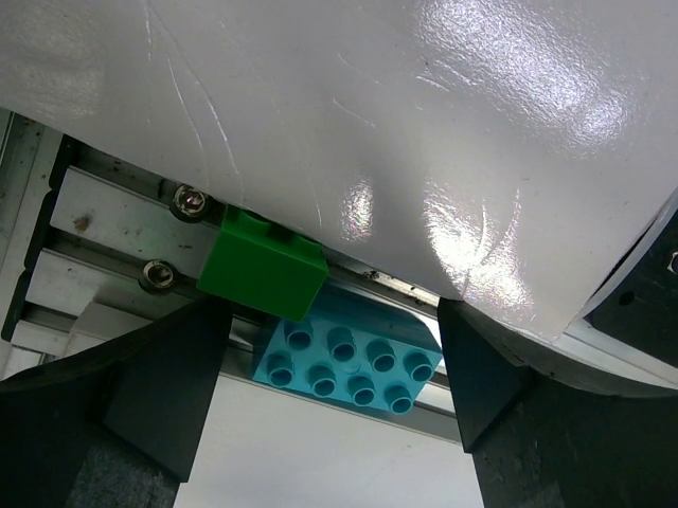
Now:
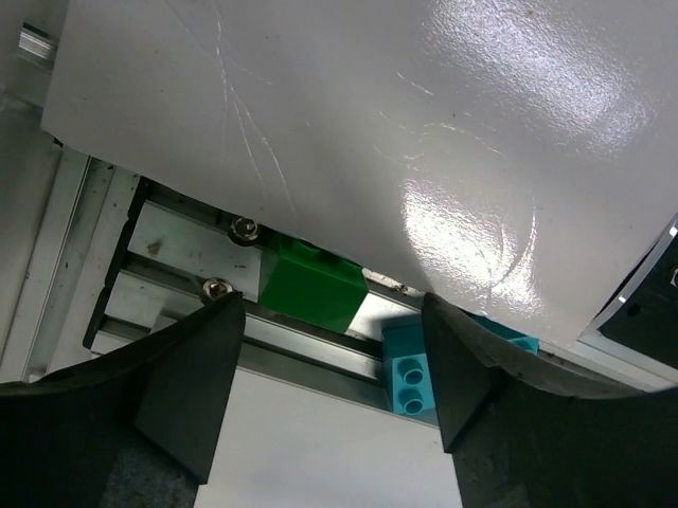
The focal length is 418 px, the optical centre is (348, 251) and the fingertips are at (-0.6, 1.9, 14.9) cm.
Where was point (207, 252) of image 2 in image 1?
[146, 229]
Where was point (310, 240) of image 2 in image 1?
[259, 211]
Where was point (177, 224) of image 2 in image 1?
[110, 196]
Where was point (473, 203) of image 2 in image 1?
[449, 171]
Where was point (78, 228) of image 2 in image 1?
[4, 204]
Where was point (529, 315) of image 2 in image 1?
[512, 303]
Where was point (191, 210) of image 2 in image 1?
[127, 179]
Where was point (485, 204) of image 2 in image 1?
[463, 173]
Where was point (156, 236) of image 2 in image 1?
[84, 209]
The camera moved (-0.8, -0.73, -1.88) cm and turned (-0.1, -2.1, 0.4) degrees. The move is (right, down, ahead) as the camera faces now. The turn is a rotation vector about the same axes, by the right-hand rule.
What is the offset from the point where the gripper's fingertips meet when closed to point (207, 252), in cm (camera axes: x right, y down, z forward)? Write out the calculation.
Match in image 1: (146, 229)
Lens distortion: small
With the camera's turn undone = (146, 229) rotated by (0.1, 2.1, -0.4) degrees = (164, 230)
Parallax in x = 164 - 207 = -43 px
Pixels from centre = 164 - 348 = -184 px
Depth = (focal length * move right - pixels from centre * move ahead) / parallax = (418 * (-0.8) - (-184) * (-1.88)) / (-43) = (-334.4 - 345.92) / (-43) = -680.32 / (-43) = 15.8 cm
Right of the camera = (x - centre x) * depth / focal length = (207 - 348) * 15.8 / 418 = -5.3 cm
Down from the camera = (y - centre y) * depth / focal length = (252 - 251) * 15.8 / 418 = 0.0 cm
Offset = (right, down, depth) - fingertips = (-5.3, 0.0, 15.8) - (-0.6, 1.9, 14.9) = (-4.7, -1.9, 0.9) cm
Between the fingers? no
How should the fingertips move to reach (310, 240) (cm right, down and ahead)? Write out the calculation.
Match in image 1: (259, 211)
Lens distortion: small
With the camera's turn undone = (259, 211) rotated by (0.1, 2.1, -0.4) degrees = (275, 211)
Parallax in x = 275 - 310 = -35 px
Pixels from centre = 275 - 348 = -73 px
Depth = (focal length * move right - pixels from centre * move ahead) / parallax = (418 * (-0.8) - (-73) * (-1.88)) / (-35) = (-334.4 - 137.24) / (-35) = -471.64 / (-35) = 13.5 cm
Right of the camera = (x - centre x) * depth / focal length = (310 - 348) * 13.5 / 418 = -1.2 cm
Down from the camera = (y - centre y) * depth / focal length = (240 - 251) * 13.5 / 418 = -0.4 cm
Offset = (right, down, depth) - fingertips = (-1.2, -0.4, 13.5) - (-0.6, 1.9, 14.9) = (-0.6, -2.3, -1.4) cm
Between the fingers? no
